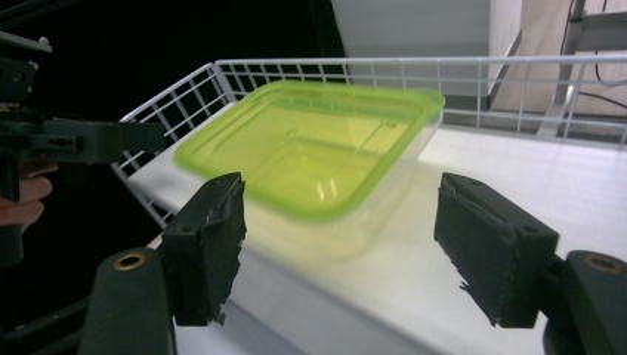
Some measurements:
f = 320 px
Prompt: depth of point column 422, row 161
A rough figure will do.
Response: About 8in

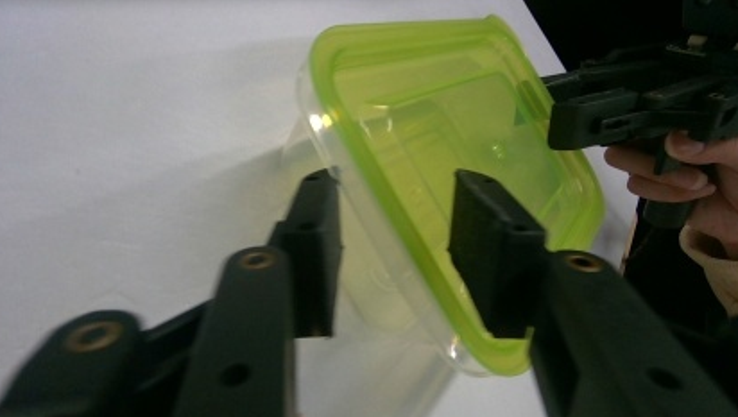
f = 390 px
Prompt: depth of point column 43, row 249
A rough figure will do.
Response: About 4in

